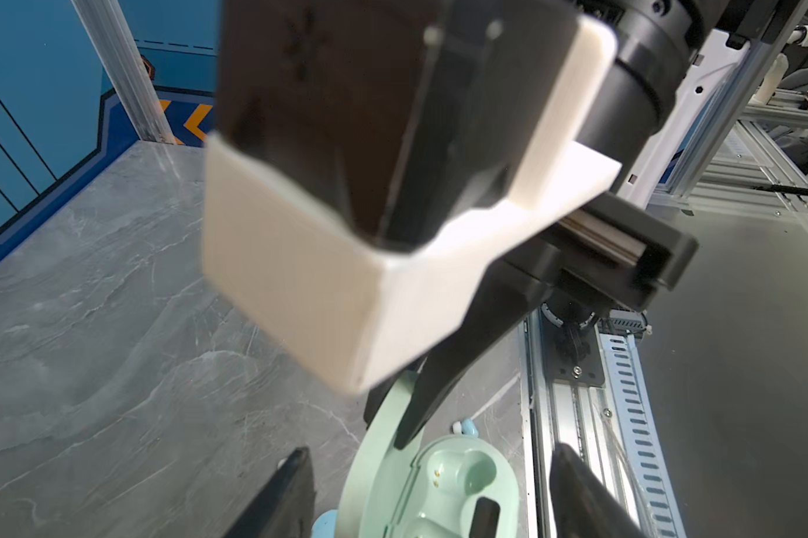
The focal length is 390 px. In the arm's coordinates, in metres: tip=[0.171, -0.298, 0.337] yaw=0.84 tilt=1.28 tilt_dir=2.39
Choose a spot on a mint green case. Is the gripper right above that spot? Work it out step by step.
Mint green case: at (413, 492)
Going straight down, the gripper lands at: (425, 529)
Offset right in the picture ~ -0.004 m
Offset up in the picture ~ 0.011 m
Picture right, in the arm's axes = (cos(yaw), sin(yaw)) = (cos(0.84), sin(0.84)) = (0.667, 0.745)
Picture up, in the arm's axes = (-sin(yaw), cos(yaw)) = (-0.745, 0.667)
Move = offset right * picture right + offset up * picture up = -0.004 * (0.667, 0.745) + 0.011 * (-0.745, 0.667) = (-0.011, 0.004) m
Target = tip + move = (0.171, -0.298) + (-0.011, 0.004) = (0.160, -0.294) m
Length of the move = sqrt((-0.011)**2 + 0.004**2) = 0.012 m
Lined up (within 0.02 m)? 0.012 < 0.02, so yes
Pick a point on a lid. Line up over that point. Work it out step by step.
Lid: at (374, 482)
Going straight down, the gripper lands at: (425, 529)
Offset right in the picture ~ -0.017 m
Offset up in the picture ~ 0.007 m
Picture right, in the arm's axes = (cos(yaw), sin(yaw)) = (cos(0.84), sin(0.84)) = (0.667, 0.745)
Picture up, in the arm's axes = (-sin(yaw), cos(yaw)) = (-0.745, 0.667)
Move = offset right * picture right + offset up * picture up = -0.017 * (0.667, 0.745) + 0.007 * (-0.745, 0.667) = (-0.017, -0.008) m
Target = tip + move = (0.171, -0.298) + (-0.017, -0.008) = (0.154, -0.306) m
Length of the move = sqrt((-0.017)**2 + (-0.008)**2) = 0.019 m
Lined up before moving (within 0.02 m)? 0.019 < 0.02, so yes
